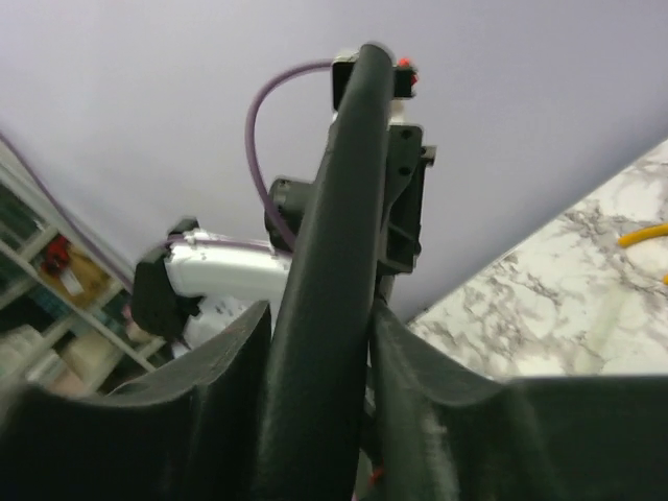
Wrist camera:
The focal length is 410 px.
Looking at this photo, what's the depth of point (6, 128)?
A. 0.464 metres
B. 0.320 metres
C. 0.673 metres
C
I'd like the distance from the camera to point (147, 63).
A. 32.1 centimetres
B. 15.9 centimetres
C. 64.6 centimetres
C
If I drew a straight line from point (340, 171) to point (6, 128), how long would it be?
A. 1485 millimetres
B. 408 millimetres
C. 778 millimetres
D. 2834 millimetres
C
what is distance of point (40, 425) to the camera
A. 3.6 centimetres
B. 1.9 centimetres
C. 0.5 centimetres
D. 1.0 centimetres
A
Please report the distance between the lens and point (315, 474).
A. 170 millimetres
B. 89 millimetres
B
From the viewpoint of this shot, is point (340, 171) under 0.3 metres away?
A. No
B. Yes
B
